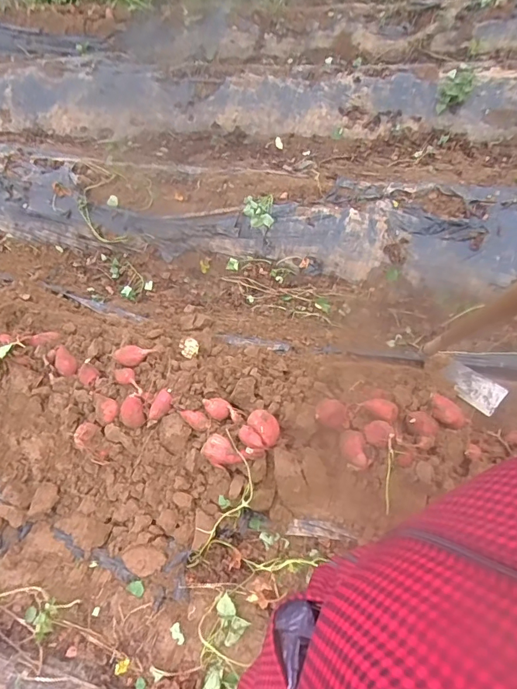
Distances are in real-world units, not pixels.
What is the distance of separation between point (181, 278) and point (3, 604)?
1.39m

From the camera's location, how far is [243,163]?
2564 mm

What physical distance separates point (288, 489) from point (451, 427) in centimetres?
52.4

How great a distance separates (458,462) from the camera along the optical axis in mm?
1287

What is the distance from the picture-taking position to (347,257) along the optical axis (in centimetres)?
192.3

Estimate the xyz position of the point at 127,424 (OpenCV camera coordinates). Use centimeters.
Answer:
(-43.4, 26.5, 147.9)

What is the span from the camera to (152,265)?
2.17 metres

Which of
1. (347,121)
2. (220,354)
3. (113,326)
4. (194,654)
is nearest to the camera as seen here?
(194,654)

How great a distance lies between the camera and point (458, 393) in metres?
1.43

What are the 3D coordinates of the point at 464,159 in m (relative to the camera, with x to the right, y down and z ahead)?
(1.027, -0.925, 2.228)

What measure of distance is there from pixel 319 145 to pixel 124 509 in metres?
2.08

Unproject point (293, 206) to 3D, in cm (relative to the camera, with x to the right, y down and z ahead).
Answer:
(15.6, -60.8, 196.8)

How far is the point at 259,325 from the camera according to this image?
1.84 metres

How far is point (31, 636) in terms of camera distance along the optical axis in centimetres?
127.6

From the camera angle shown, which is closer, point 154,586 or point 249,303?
point 154,586

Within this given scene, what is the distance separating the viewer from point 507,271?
5.666 feet

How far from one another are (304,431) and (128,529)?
0.65 metres

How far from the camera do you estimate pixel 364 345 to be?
1.78 meters

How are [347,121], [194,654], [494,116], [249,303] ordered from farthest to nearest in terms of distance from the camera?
1. [347,121]
2. [494,116]
3. [249,303]
4. [194,654]

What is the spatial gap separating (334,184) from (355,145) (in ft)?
1.81

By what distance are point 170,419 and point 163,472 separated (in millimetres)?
173

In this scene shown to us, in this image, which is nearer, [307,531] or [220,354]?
[307,531]

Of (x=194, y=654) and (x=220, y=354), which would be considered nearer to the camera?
(x=194, y=654)
